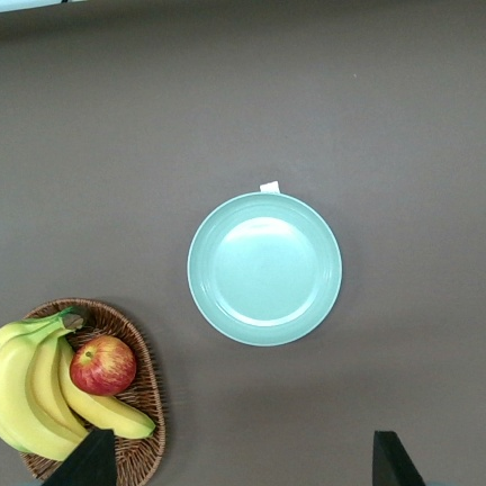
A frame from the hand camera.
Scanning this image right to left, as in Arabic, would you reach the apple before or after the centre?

after

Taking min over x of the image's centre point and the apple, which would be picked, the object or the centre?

the object

